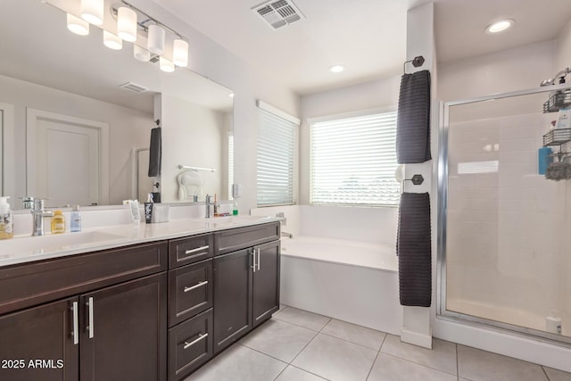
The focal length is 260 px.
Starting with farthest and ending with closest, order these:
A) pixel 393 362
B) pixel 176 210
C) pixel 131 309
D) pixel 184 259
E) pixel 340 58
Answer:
pixel 340 58
pixel 176 210
pixel 393 362
pixel 184 259
pixel 131 309

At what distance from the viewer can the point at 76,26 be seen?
1462 mm

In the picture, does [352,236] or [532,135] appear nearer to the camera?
[532,135]

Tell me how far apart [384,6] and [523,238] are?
222cm

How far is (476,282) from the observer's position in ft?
7.89

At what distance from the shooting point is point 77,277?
3.34 ft

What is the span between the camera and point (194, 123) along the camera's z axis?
2.15 metres

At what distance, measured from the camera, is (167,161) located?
6.37ft

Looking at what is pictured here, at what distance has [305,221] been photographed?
351cm

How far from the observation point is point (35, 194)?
4.41ft

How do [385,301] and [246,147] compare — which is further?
[246,147]

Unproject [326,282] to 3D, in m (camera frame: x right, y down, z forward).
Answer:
(0.37, 0.82, 2.31)

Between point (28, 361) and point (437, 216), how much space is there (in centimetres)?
243

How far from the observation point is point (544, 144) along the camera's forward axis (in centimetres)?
212

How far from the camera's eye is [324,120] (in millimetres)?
3367

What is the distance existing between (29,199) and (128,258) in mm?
619

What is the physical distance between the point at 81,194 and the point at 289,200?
2266mm

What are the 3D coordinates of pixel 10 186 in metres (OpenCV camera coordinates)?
(-1.34, -0.02, 1.27)

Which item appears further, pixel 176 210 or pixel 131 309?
pixel 176 210

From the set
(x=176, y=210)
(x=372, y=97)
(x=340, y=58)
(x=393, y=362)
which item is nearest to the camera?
(x=393, y=362)

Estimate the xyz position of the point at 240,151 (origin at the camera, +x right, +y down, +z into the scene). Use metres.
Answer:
(-0.44, -0.39, 2.57)

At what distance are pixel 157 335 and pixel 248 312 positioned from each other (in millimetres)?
713

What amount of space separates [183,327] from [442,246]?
1966 millimetres
